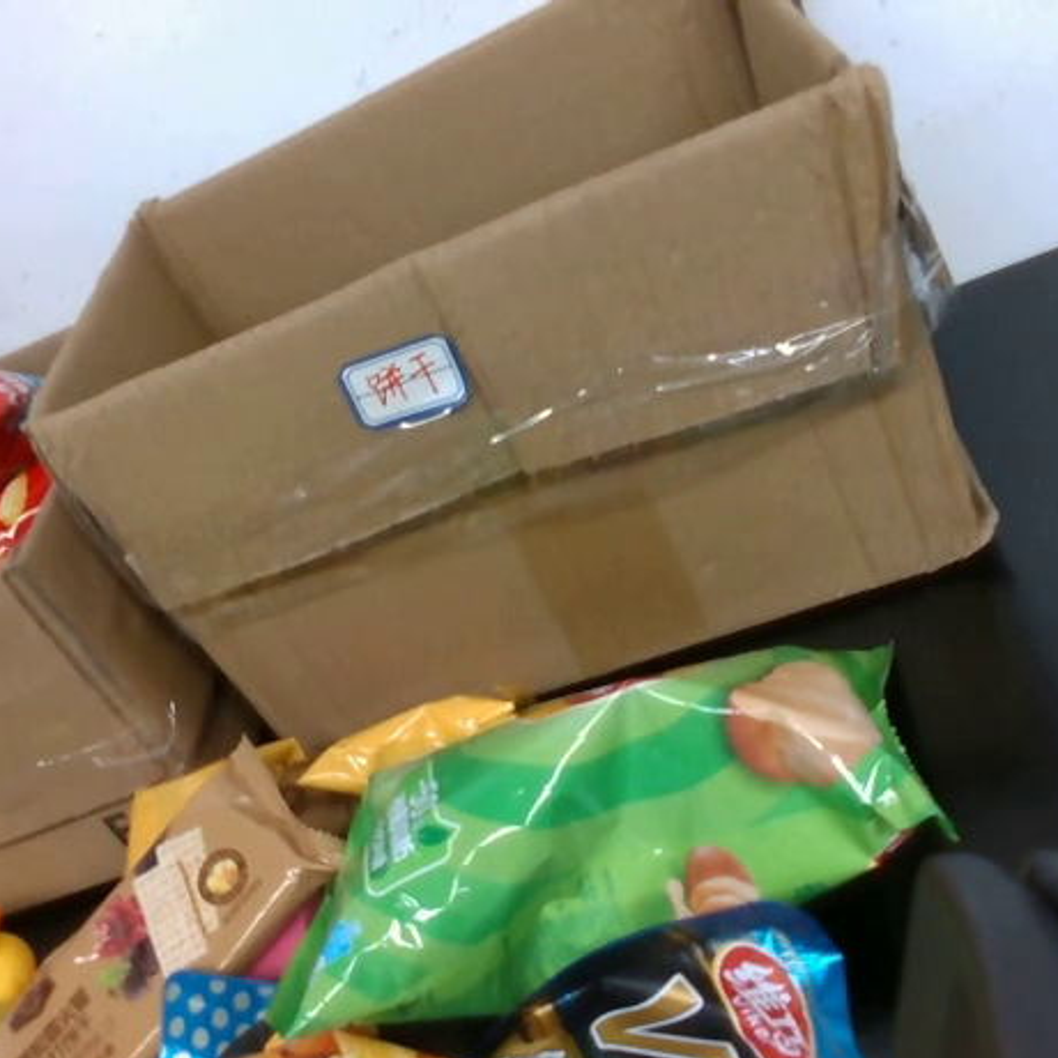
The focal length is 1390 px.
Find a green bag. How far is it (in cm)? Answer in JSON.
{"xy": [707, 787], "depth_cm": 37.2}
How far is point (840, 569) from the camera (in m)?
0.477
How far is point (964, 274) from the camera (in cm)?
61.5
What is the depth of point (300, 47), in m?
0.593
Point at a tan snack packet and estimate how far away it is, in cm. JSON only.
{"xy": [233, 868], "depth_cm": 45.2}
